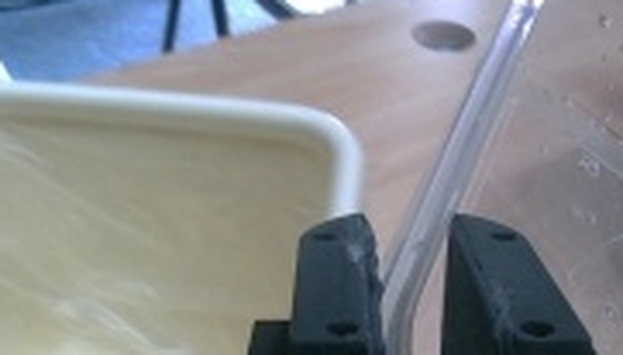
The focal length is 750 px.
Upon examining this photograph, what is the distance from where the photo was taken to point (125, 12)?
1.933 meters

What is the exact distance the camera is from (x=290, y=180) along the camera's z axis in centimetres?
25.1

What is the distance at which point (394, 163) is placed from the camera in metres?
0.465

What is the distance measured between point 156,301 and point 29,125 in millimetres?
84

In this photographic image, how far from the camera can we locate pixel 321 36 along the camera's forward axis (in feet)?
1.937

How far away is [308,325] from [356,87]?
0.461 metres

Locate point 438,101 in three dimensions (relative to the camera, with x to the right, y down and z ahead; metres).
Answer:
(0.088, -0.051, 0.519)

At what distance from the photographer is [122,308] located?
0.303 metres

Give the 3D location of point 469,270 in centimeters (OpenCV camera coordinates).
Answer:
(2.0, 1.2, 9.1)

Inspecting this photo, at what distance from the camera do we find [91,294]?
0.303 meters

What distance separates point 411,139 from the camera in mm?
485

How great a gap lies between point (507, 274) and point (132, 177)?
200 millimetres

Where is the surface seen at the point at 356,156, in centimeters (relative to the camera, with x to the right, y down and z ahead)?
(1.3, -0.6, 22.1)

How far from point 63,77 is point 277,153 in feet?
5.099

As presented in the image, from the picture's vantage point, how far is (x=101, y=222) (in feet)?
0.932

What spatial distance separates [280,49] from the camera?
1.884 ft

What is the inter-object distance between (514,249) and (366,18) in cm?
53.6
